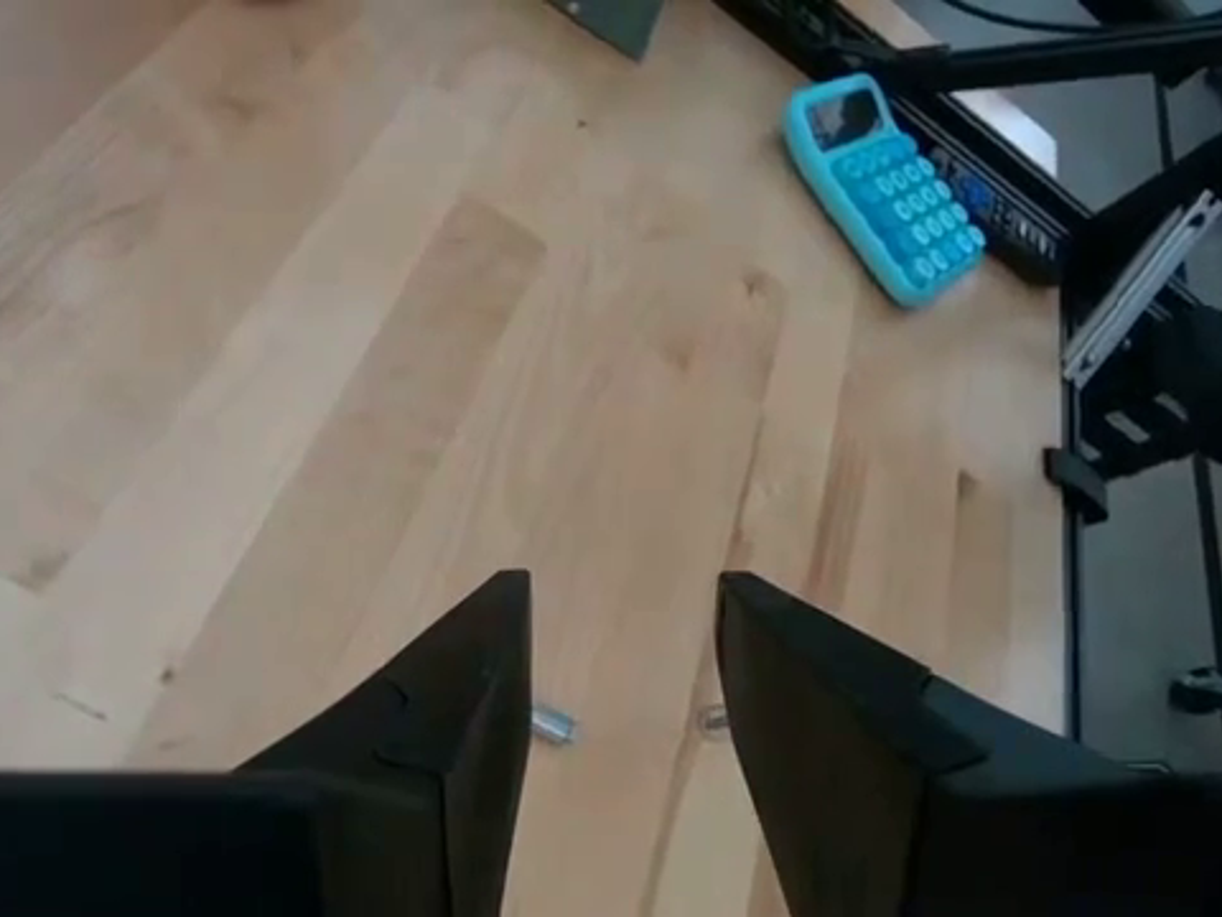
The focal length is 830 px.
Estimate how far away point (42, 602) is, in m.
0.256
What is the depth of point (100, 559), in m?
0.268
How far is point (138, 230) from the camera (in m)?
0.316
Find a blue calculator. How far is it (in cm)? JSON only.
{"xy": [871, 179], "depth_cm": 52.7}
